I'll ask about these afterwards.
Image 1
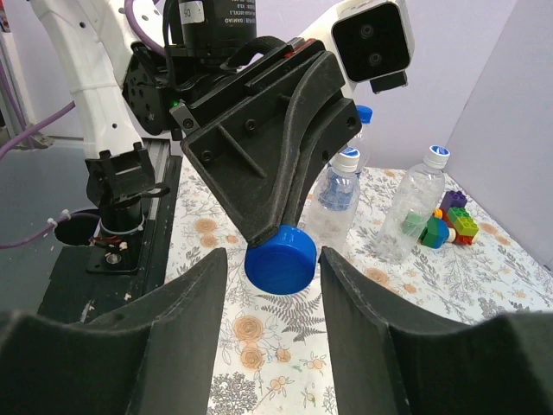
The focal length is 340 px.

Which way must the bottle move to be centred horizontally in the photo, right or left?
left
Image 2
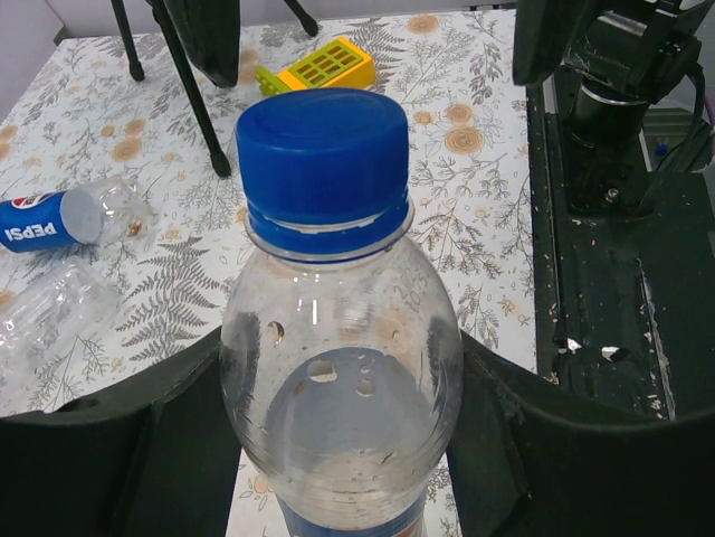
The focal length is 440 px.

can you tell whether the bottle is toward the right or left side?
left
